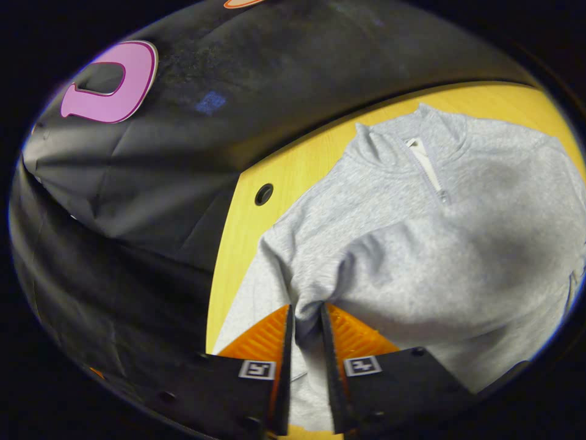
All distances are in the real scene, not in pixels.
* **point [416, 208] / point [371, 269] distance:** 0.090 m
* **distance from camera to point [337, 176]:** 0.266 m
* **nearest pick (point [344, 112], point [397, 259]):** point [397, 259]
